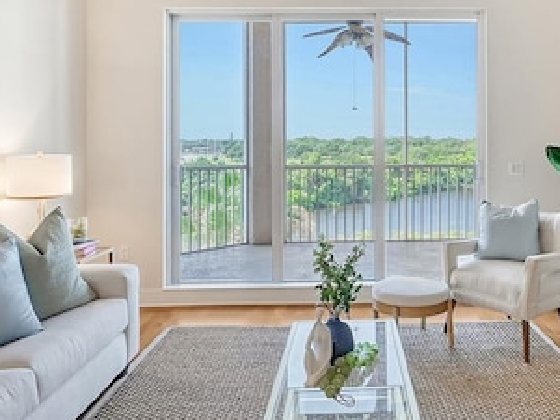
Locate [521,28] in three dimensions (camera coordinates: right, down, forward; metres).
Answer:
(1.96, -1.46, 4.40)

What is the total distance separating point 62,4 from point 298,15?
176 cm

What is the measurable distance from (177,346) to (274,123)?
187cm

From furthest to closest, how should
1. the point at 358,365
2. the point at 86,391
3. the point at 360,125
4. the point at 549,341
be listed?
the point at 360,125 > the point at 549,341 > the point at 86,391 > the point at 358,365

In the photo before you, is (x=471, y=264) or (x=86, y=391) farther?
(x=471, y=264)

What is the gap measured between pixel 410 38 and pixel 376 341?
2.79 m

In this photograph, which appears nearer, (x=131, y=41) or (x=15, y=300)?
(x=15, y=300)

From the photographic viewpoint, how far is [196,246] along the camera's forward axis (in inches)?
205

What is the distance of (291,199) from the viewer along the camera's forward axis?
494cm

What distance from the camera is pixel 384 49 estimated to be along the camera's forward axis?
4663 millimetres

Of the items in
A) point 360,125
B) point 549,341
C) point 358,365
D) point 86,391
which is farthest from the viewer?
point 360,125

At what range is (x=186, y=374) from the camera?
11.7ft

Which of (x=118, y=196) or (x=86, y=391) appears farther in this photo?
(x=118, y=196)

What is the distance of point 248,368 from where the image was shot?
11.9 feet

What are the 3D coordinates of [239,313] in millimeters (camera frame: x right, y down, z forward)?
(-292, 787, 4799)

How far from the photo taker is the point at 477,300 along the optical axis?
3.68 meters

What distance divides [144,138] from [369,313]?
7.43 ft

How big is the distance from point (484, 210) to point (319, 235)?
1.52m

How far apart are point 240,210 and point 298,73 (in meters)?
1.25

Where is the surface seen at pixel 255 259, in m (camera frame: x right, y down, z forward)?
(-0.18, 0.40, 5.08)

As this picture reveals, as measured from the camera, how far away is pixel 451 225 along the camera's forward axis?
488 cm

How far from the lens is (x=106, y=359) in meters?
3.24

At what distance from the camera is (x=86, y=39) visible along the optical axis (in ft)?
15.8
